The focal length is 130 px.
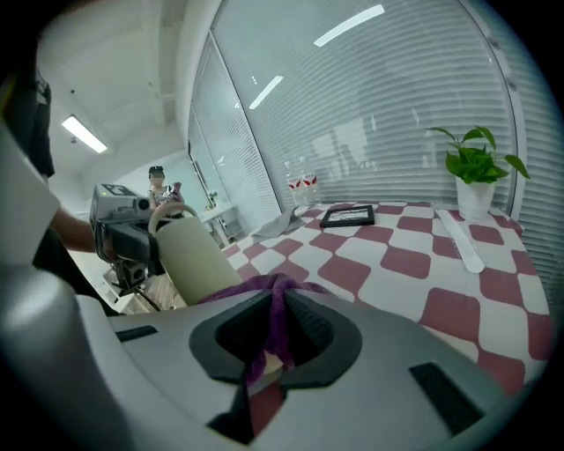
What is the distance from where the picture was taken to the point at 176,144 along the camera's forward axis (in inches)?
98.81

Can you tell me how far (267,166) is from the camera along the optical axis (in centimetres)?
84.0

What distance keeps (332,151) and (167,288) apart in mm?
2943

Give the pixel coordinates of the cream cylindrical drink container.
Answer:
(192,256)

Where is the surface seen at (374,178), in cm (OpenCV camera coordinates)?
(33.7, -16.1, 40.8)

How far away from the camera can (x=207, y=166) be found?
1905 millimetres

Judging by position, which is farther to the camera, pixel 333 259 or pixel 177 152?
pixel 177 152

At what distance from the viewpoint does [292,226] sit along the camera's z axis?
0.47 meters

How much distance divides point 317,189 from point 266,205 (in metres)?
0.58

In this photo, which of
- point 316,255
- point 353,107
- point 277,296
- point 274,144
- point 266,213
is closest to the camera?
point 277,296

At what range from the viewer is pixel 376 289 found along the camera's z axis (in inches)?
6.26

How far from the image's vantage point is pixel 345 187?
51.5 centimetres

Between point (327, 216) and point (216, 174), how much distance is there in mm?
1810

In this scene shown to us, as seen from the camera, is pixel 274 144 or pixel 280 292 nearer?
pixel 280 292

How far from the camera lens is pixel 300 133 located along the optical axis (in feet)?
1.76

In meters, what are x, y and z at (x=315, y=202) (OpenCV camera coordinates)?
(0.156, -0.094, 0.585)

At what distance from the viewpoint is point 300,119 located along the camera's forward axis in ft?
1.64

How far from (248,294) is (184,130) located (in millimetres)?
3342
